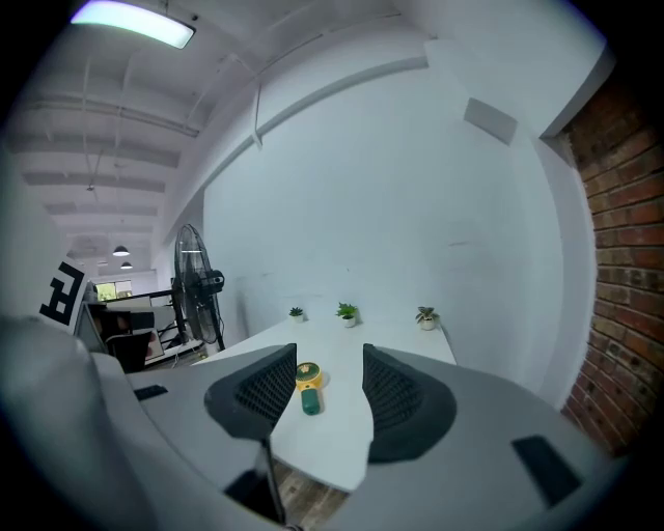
how much deeper in the frame is the spot at <261, 266> than the spot at <351, 403>
I need it in cm. Roughly is fine. 70 centimeters.
how much deeper in the frame is the spot at <237, 162> than the spot at <463, 179>
I need it in cm. Roughly is fine. 60 centimeters.
how much deeper in the frame is the spot at <257, 253> than the spot at <407, 385>
I need it in cm. Roughly is fine. 90 centimeters.
Measure how far the spot at <237, 162> and the spot at <257, 253> are from each other. I need it in cm. Roughly is fine. 86 centimeters.
Give me the depth of the spot at <274, 185>. I need it in cm. Roughly is fine. 87 centimeters.
Estimate the true distance between the spot at <463, 179> and the spot at <351, 403>. I need it in cm. Roughly is fine. 80 centimeters.
